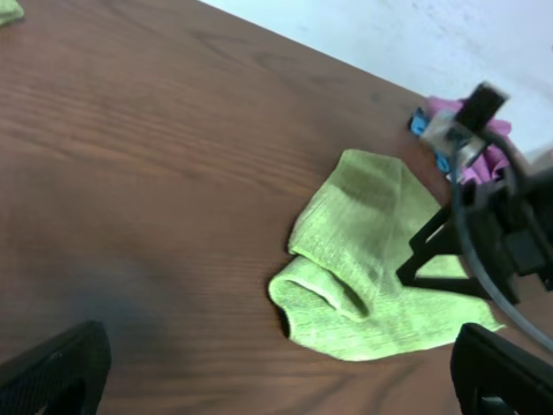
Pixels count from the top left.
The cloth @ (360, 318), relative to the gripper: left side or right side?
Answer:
right
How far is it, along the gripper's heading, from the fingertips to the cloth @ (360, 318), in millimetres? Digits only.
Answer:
186
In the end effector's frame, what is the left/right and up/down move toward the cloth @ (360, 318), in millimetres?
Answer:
75 to the right / 164 down
